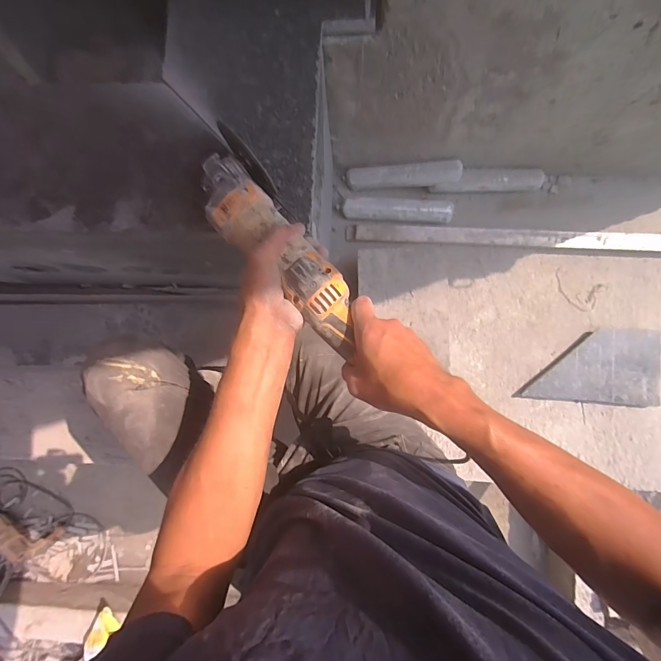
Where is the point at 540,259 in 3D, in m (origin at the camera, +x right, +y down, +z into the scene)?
(0.518, -0.175, 0.880)

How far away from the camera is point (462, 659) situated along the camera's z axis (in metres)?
0.163

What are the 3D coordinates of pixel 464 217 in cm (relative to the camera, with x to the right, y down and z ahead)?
(34.7, -29.3, 92.2)

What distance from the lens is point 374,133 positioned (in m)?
0.746

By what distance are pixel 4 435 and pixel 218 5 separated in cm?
111.7

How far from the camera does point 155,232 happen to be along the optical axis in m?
0.515

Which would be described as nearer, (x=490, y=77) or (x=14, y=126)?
(x=14, y=126)

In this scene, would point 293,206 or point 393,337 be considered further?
point 293,206

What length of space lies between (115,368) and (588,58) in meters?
0.815

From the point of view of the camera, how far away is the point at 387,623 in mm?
200

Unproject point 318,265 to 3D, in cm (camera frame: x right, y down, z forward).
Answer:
(-1.4, -7.2, 39.5)

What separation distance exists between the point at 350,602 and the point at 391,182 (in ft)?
2.757

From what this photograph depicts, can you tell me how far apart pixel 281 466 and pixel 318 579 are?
237 millimetres

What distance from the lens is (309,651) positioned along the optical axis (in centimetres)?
18.8

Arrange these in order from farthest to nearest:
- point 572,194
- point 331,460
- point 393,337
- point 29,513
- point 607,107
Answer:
point 29,513 > point 572,194 > point 607,107 > point 331,460 > point 393,337

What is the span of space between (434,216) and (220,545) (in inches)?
31.34

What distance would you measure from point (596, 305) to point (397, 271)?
51.7cm

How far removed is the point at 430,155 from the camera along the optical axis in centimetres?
81.0

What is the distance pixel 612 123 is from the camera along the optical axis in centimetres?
70.4

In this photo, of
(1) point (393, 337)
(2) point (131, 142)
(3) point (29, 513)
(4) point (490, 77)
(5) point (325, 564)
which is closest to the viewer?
(5) point (325, 564)

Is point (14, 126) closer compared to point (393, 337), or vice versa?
point (393, 337)

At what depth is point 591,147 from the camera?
77.8 cm

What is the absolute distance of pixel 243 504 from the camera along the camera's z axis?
339mm
